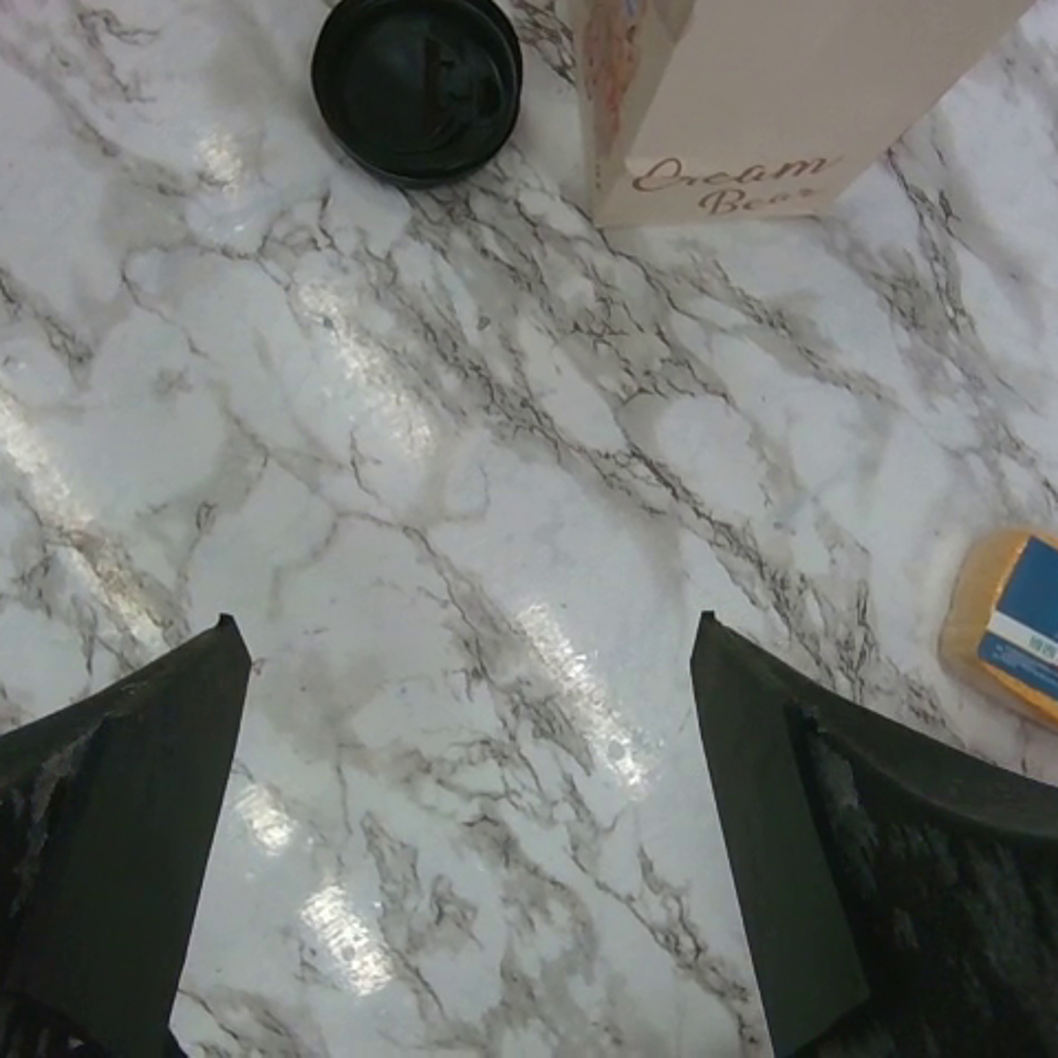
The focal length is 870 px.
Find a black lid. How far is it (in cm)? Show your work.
Pixel: (415, 78)
Edges: (316, 93), (519, 93)
Span in the image = 519 - 316 = 203 px
Actual span ≈ 8.9 cm
Distance = focal length · actual span / span in the image = 870 · 8.9 / 203 = 38.1 cm
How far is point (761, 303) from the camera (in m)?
0.412
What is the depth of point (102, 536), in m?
0.374
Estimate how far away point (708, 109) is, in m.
0.308
